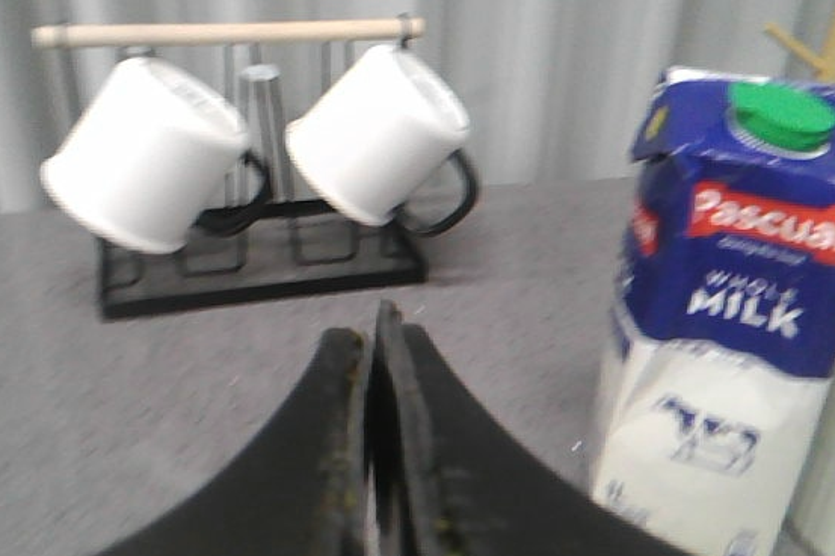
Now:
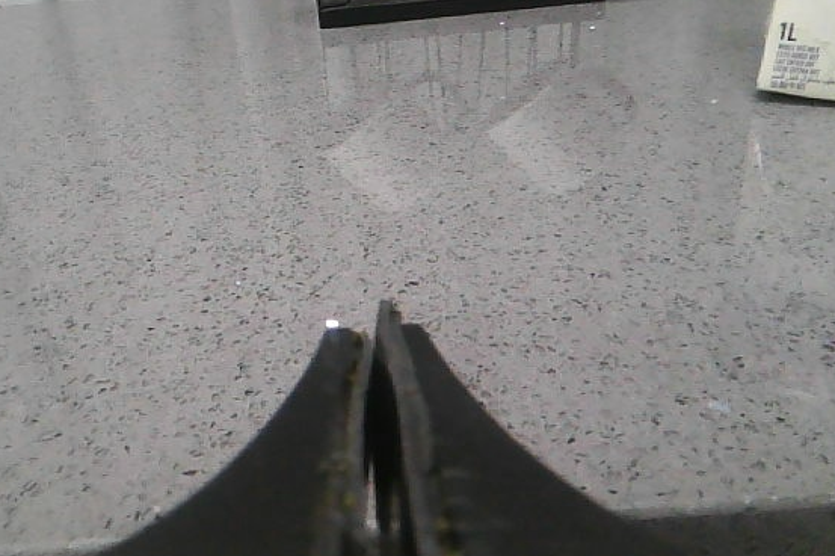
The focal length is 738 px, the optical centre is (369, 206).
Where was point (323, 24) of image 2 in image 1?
[107, 313]
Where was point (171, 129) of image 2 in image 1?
out of view
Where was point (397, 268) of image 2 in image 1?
out of view
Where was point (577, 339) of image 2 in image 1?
out of view
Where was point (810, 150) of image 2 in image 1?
out of view
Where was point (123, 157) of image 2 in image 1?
out of view
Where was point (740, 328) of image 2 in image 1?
out of view
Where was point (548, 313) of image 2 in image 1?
out of view
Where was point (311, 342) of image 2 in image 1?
out of view
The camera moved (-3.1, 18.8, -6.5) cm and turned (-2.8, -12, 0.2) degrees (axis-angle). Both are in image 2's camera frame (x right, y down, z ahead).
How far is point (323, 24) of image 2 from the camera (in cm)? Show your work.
Same point in image 1: (107, 313)
Lens distortion: small
With the camera's turn undone = (107, 313) rotated by (2.8, 12, -0.2) degrees = (273, 273)
Parallax in y = 273 − 24 = 249 px
Pixels from centre = 273 − 206 = 67 px
Depth = (focal length × move down − pixels from centre × move ahead) / parallax = (738 × 18.8 − 67 × (-6.5)) / 249 = (13874.4 − (-435.5)) / 249 = 14309.9 / 249 = 57.5 cm
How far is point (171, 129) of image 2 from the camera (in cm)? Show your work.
Same point in image 1: out of view, so can't triangulate
Estimated depth ≈ 41.2 cm
